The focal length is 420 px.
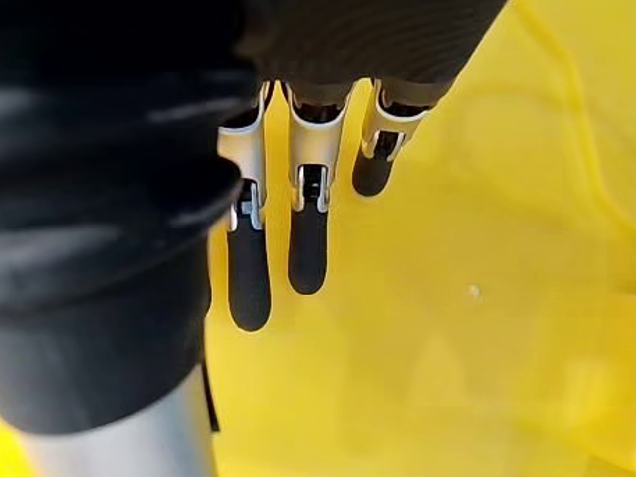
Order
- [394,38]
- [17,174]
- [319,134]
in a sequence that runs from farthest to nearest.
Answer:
[319,134] → [394,38] → [17,174]

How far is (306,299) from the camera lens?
0.16 meters

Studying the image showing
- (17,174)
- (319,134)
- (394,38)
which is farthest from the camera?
(319,134)

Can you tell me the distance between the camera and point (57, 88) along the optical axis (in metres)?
0.04

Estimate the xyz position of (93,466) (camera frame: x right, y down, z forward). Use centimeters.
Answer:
(-3.0, 3.0, 5.5)

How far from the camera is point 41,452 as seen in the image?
0.05m

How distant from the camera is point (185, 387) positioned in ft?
0.20

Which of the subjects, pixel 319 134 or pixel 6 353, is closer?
pixel 6 353

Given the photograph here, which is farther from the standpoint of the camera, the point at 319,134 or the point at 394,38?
the point at 319,134

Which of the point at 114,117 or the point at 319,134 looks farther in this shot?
the point at 319,134

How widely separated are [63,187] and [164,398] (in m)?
0.03

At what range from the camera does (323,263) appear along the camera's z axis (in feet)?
0.48

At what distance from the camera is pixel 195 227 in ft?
0.17

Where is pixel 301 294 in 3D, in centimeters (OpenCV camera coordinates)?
(-0.6, 1.9, 14.9)

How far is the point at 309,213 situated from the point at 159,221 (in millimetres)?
93

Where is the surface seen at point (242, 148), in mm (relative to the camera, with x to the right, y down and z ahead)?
(-21, -25, 115)

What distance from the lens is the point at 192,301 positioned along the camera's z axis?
0.06 meters

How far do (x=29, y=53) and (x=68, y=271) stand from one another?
0.88 inches

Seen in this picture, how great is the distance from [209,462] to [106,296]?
37mm

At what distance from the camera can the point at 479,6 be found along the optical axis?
0.224 feet

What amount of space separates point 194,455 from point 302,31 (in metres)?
0.07

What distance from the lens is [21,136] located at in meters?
0.04
